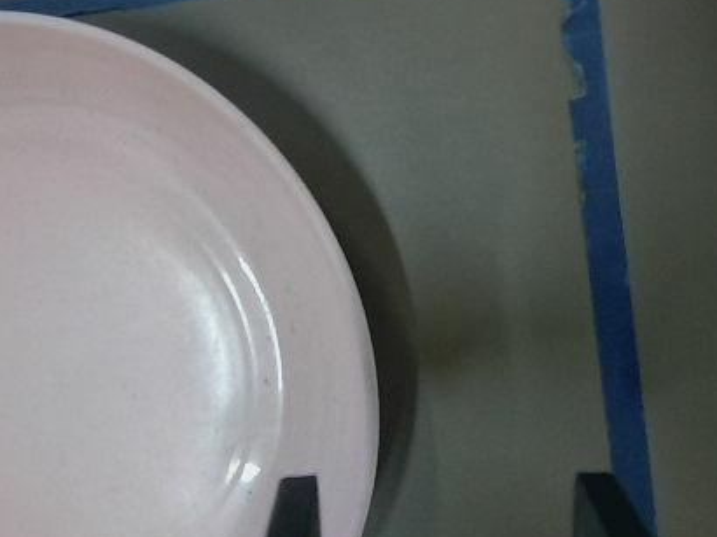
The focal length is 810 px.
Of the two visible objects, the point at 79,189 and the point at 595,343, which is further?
the point at 79,189

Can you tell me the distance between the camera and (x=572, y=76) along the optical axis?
19.8cm

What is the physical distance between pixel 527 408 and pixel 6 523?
0.526ft

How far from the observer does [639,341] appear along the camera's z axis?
0.673 ft

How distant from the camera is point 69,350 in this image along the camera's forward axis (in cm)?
23.8

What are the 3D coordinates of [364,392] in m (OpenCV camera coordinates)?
(0.002, 0.032, 0.213)

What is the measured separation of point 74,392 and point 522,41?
6.28 inches

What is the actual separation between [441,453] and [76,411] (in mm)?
107

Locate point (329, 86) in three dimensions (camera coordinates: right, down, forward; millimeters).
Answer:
(-8, -48, 211)

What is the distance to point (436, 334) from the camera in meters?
0.216

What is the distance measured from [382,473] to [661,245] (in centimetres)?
9.6

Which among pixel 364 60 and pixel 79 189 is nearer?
pixel 364 60

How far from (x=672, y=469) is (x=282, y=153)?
13.1cm

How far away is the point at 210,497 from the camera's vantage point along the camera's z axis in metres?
0.235

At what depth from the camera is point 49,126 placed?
0.743 ft

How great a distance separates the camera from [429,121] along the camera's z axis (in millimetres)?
208

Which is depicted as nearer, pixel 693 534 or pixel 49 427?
pixel 693 534

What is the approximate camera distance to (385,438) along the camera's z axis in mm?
224

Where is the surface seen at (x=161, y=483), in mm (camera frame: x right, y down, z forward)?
(-56, 62, 238)

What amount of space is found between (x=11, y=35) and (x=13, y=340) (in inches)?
3.43

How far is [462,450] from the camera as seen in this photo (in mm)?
219
